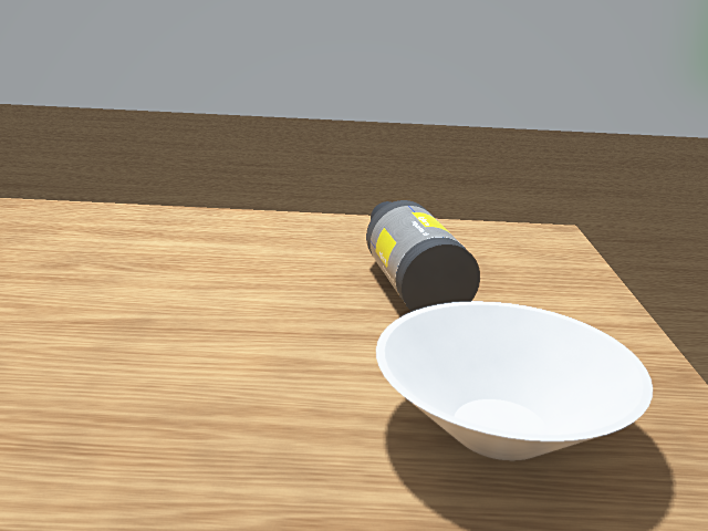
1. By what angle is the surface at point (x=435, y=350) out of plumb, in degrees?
Approx. 45 deg.
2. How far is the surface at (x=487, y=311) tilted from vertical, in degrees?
Approx. 45 deg.
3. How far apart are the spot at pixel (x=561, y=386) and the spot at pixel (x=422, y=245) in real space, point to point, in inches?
Approx. 5.9 inches.
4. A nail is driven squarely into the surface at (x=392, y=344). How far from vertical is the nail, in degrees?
Approx. 44 deg.
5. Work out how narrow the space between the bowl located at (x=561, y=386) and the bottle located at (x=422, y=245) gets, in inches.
Approx. 2.5 inches.
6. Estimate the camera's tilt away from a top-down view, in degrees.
Approx. 68 deg.
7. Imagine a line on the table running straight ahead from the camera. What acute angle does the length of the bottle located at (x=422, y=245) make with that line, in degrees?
Approx. 14 deg.
